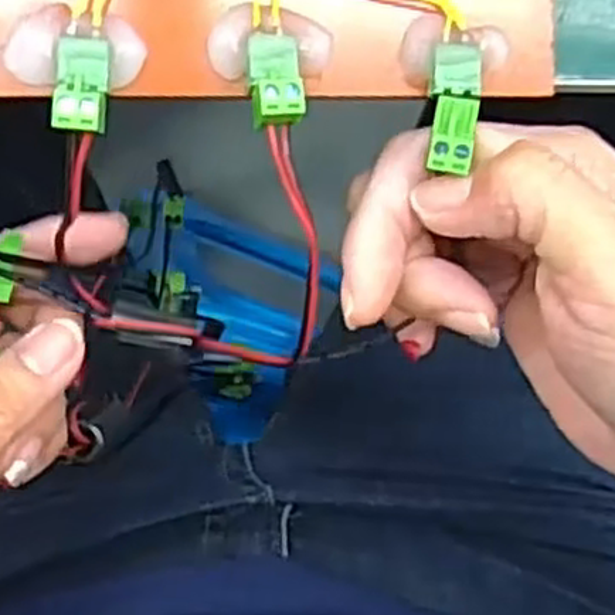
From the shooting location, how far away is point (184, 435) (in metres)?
0.47

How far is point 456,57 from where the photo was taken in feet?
0.79

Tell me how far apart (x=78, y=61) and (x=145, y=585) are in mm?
203

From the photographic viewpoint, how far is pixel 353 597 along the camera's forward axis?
36.4 centimetres

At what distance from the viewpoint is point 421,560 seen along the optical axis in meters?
0.39

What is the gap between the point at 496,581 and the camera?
15.39 inches

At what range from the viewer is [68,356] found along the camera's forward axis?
286mm

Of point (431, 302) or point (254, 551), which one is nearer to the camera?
point (431, 302)

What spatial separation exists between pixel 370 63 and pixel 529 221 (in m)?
0.06

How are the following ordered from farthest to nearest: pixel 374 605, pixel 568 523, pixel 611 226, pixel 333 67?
pixel 568 523
pixel 374 605
pixel 333 67
pixel 611 226

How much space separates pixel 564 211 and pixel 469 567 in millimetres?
208

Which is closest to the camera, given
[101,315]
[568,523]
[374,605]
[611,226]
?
[611,226]

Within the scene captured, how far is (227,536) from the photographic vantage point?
1.235ft

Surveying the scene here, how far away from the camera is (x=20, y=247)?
0.28 m

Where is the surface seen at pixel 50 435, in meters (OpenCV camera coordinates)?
(-0.080, 0.040, 0.315)

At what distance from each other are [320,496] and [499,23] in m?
0.22

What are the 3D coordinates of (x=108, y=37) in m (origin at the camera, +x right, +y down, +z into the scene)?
(-0.048, -0.065, 0.235)

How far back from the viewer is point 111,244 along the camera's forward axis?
0.30m

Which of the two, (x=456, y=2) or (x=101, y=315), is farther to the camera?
(x=101, y=315)

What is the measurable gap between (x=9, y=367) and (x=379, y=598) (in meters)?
0.17

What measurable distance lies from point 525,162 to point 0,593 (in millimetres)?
255

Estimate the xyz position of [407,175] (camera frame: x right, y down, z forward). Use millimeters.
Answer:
(25, -34, 250)

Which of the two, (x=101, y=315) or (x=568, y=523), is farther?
(x=568, y=523)
